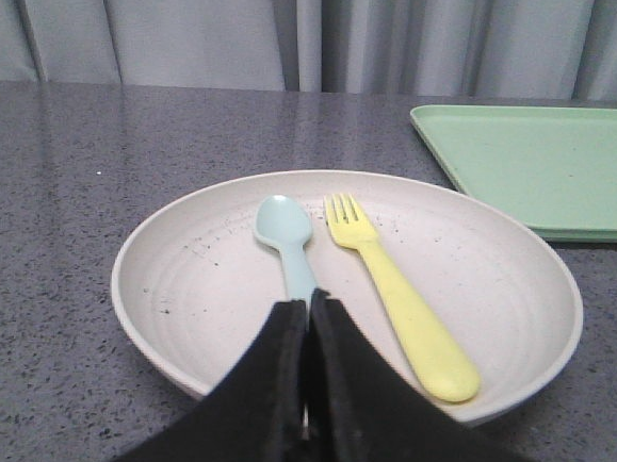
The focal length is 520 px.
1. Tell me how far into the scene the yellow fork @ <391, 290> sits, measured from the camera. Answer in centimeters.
24.5 centimeters
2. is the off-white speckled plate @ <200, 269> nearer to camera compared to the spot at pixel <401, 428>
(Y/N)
N
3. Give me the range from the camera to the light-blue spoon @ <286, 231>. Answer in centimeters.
29.0 centimeters
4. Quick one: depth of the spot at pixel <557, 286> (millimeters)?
232 millimeters
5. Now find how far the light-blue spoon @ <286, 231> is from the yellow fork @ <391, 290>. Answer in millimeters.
74 millimeters
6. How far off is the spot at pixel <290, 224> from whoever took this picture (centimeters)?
29.6 centimeters
